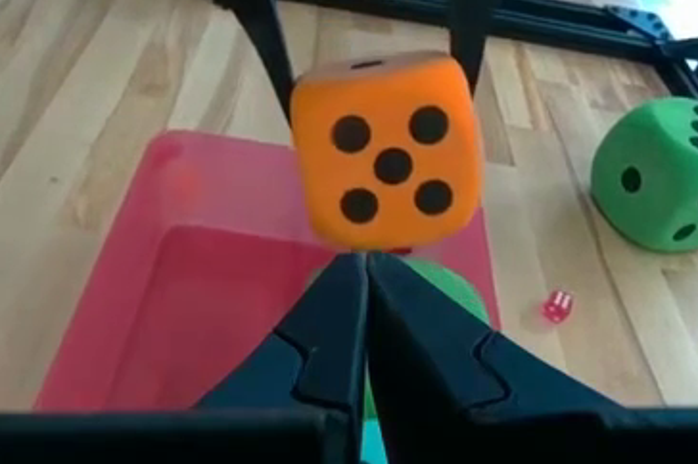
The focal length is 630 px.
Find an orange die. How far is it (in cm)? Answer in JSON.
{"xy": [386, 133], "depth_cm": 21.3}
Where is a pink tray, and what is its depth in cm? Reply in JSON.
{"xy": [211, 257], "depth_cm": 36.9}
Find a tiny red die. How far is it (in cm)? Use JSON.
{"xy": [557, 307], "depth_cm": 37.2}
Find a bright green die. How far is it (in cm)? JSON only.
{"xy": [679, 162], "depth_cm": 39.2}
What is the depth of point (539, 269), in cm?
40.5
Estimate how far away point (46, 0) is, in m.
0.551
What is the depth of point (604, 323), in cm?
37.9
